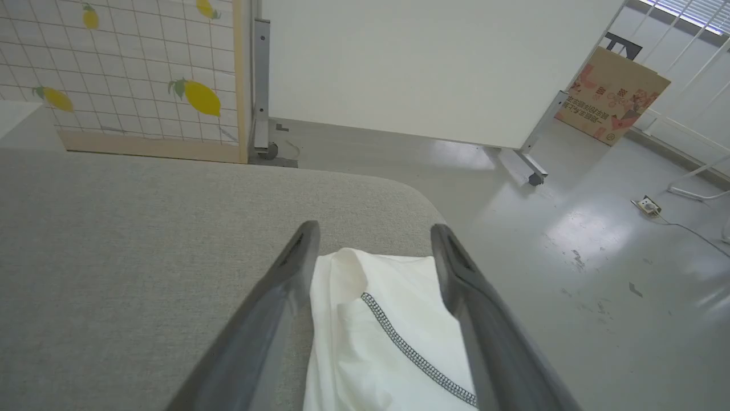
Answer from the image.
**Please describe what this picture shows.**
Two dark gripper fingers are positioned near a white cloth with a dark line of stitching on a grey surface, with a white board on wheels, a panel decorated with lemons and a brown box in the background.

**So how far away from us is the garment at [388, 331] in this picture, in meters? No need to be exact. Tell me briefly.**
0.20 meters, roughly.

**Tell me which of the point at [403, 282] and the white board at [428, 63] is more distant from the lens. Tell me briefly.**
Probably the white board at [428, 63].

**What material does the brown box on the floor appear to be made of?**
Cardboard

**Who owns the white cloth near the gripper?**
The owner of the cloth cannot be determined from the photo.

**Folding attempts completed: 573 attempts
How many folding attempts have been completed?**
573 attempts

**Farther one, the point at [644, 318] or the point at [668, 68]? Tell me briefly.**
Probably the point at [668, 68].

